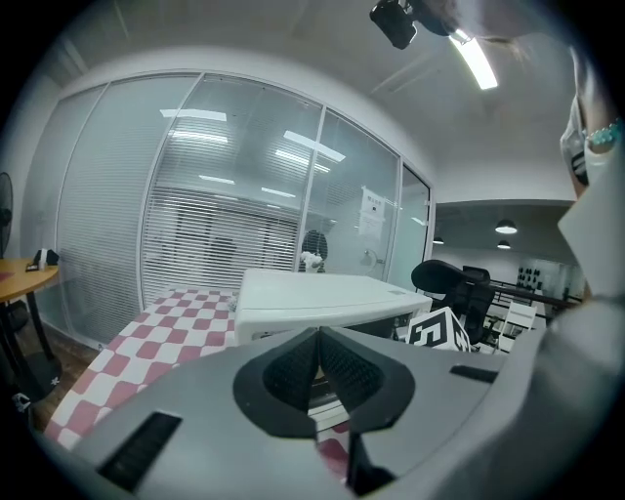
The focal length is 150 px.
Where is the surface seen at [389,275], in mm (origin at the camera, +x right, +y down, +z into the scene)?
(810, 256, 1484)

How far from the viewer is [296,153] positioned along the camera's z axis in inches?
37.78

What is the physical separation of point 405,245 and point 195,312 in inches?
79.98

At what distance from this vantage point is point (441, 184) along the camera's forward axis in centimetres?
175.5

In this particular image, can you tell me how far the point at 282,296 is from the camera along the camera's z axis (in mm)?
222

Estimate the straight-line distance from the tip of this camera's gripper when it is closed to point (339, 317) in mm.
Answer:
89

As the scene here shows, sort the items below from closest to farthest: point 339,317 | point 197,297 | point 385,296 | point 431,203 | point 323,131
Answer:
point 339,317
point 385,296
point 197,297
point 323,131
point 431,203

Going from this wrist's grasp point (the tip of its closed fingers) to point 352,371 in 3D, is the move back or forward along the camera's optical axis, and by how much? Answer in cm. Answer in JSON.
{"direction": "back", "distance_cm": 4.3}

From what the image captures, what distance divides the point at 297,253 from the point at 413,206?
1665 mm

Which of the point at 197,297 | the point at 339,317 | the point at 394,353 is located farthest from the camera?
the point at 197,297

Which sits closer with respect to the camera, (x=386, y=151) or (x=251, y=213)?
(x=251, y=213)

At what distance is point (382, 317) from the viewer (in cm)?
22.6

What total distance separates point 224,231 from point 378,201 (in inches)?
53.17

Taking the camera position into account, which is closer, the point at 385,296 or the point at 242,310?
the point at 242,310

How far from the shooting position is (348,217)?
47.50 inches

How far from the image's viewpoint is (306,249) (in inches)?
42.40

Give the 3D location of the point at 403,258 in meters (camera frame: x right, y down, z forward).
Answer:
(1.109, 0.075, 1.662)

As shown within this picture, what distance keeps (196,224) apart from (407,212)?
2086 millimetres

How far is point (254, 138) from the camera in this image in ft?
2.702

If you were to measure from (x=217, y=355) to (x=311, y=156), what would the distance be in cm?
122.7

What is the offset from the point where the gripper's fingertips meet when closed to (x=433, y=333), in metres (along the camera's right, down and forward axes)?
(0.136, 0.046, 0.027)

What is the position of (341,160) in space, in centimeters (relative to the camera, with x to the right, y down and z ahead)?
(23.0, -77.7, 112.0)

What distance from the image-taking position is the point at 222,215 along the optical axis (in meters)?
0.815

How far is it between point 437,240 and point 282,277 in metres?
5.590

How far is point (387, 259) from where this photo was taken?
149.3 cm

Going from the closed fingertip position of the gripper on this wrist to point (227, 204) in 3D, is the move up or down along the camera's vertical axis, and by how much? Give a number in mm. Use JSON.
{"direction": "up", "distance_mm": 352}

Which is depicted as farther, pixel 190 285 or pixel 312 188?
pixel 312 188
